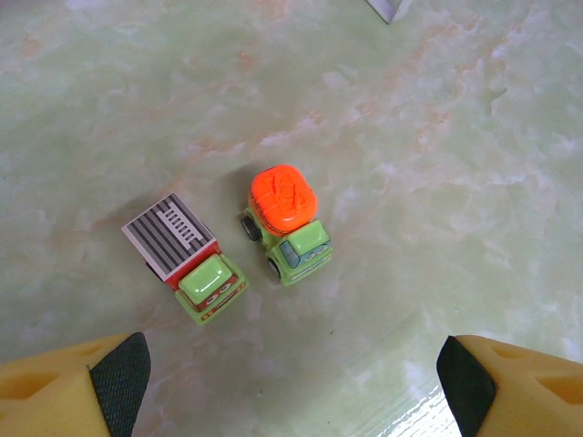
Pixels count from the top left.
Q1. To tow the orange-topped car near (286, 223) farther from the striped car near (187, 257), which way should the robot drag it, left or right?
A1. Right.

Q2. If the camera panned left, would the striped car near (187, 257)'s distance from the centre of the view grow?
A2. No.

